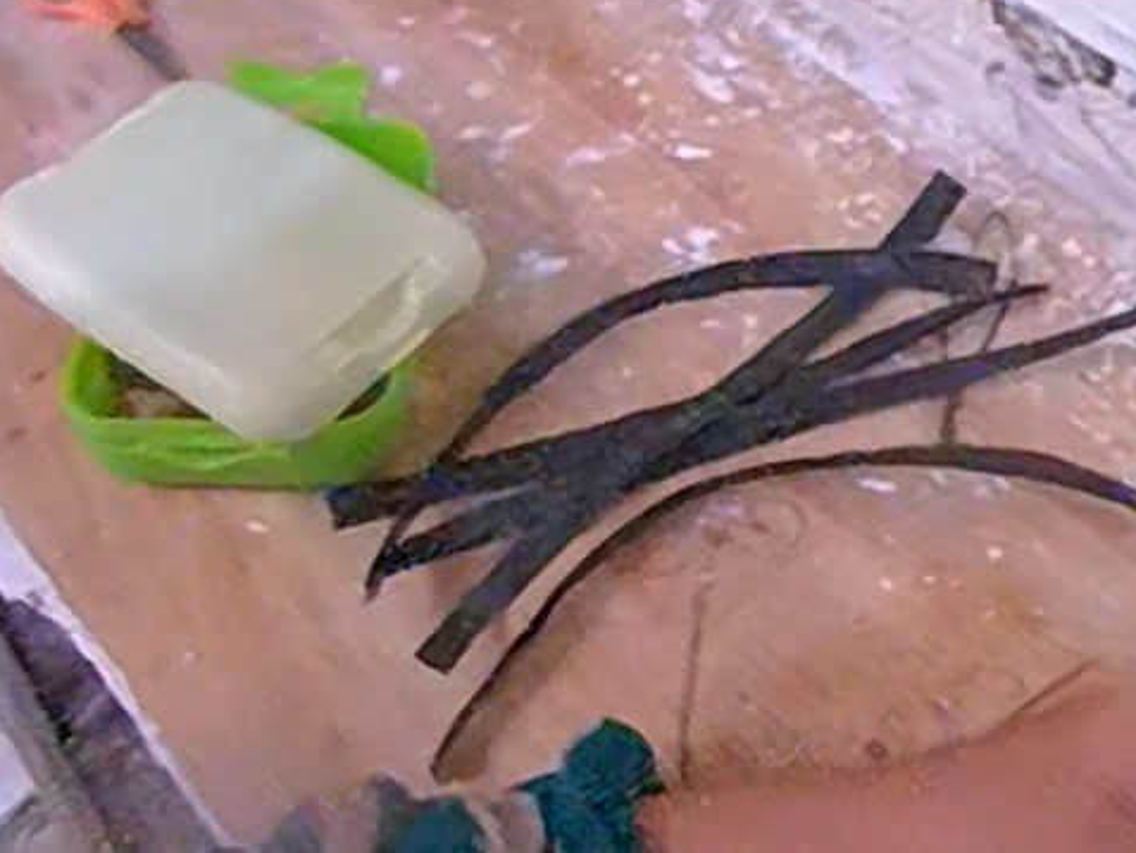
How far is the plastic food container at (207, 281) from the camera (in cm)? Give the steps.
Endpoints: (78, 149), (403, 361)
Actual size ≈ 14.0 cm
Size in the image = √((403 - 78)² + (361 - 149)²) = 388 px
Focal length ≈ 1460 px
Distance = focal length × actual size / size in the image = 1460 × 14.0 / 388 = 52.7 cm
